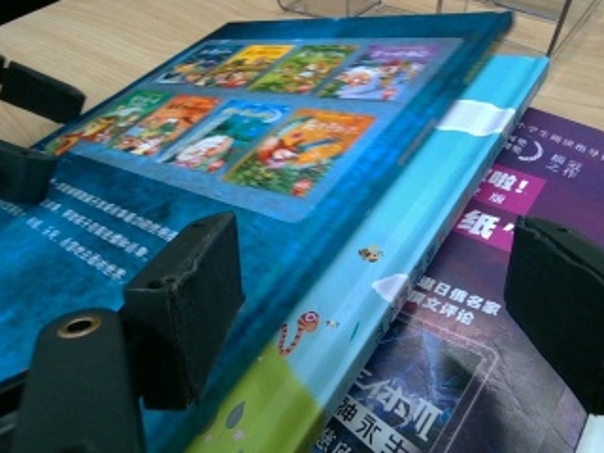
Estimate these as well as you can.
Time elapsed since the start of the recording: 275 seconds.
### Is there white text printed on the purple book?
Yes, white text is printed on the purple book.

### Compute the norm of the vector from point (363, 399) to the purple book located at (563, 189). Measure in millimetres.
About 112 millimetres.

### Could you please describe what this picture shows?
The picture shows several overlapping books with colourful covers on a light wooden surface, with black gripper parts visible in the foreground and at the sides.

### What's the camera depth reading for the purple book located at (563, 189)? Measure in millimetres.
About 151 millimetres.

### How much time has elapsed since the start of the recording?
275 seconds.

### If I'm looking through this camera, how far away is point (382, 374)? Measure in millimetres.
About 118 millimetres.

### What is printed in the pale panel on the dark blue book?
The panel displays rows of small, colourful illustrated pictures resembling book covers.

